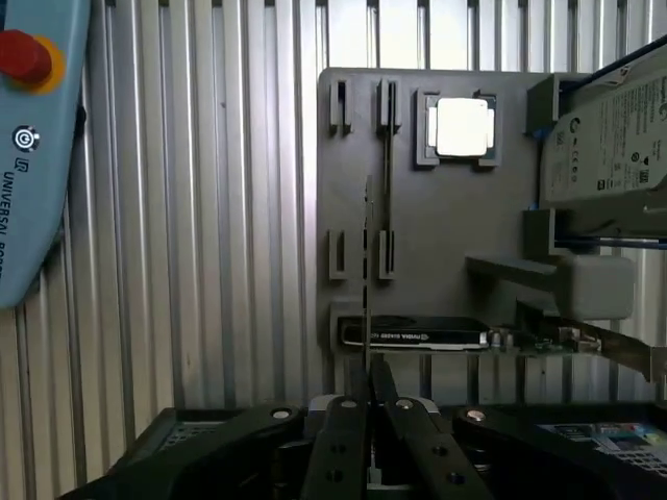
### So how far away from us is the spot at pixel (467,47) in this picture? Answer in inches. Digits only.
12.6

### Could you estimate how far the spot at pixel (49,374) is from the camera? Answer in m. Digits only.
0.319

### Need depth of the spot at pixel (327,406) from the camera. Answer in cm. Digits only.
11.0

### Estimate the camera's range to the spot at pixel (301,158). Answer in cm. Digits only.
31.8

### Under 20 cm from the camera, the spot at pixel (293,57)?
no

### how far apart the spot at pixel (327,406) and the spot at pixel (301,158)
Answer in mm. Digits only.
239

